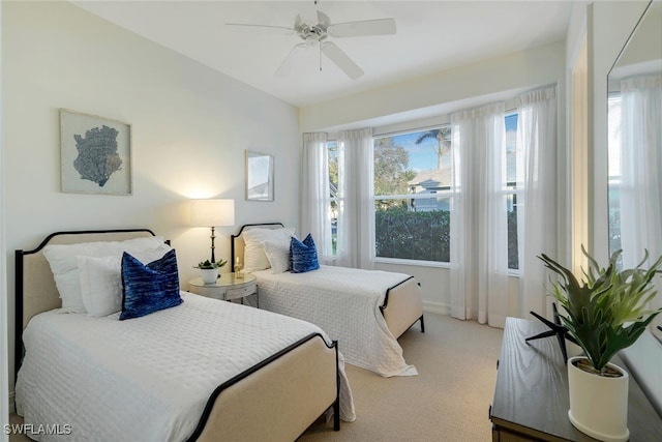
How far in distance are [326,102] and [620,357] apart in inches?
157

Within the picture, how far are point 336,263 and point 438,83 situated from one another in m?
2.65

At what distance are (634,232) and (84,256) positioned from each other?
2.83 metres

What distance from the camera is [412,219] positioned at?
4145 millimetres

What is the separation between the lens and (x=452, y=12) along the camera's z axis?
239 cm

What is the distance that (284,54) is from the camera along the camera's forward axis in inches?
118

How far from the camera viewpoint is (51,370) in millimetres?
1603

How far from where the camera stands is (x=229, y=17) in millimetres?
2428

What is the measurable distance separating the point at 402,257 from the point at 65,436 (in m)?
3.62

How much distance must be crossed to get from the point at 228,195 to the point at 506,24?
123 inches

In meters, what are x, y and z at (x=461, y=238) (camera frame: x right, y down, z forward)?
(1.53, 0.21, 3.57)

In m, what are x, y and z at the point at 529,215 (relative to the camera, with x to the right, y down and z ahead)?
(2.00, -0.05, 3.09)

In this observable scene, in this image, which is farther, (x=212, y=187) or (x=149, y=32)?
(x=212, y=187)

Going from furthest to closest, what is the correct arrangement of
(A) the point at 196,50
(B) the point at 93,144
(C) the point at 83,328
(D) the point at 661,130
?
(A) the point at 196,50 → (B) the point at 93,144 → (C) the point at 83,328 → (D) the point at 661,130

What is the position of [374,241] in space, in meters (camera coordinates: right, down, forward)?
(0.62, 0.29, 4.30)

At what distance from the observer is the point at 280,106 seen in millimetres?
4234

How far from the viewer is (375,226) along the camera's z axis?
4.40m

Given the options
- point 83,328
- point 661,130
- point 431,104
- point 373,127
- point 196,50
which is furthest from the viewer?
point 373,127

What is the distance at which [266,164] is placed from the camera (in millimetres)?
3986

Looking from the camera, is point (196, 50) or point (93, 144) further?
point (196, 50)

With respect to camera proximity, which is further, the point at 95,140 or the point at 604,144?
the point at 95,140

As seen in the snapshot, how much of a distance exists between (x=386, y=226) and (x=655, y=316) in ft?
11.3

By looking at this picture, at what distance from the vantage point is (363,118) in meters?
3.97
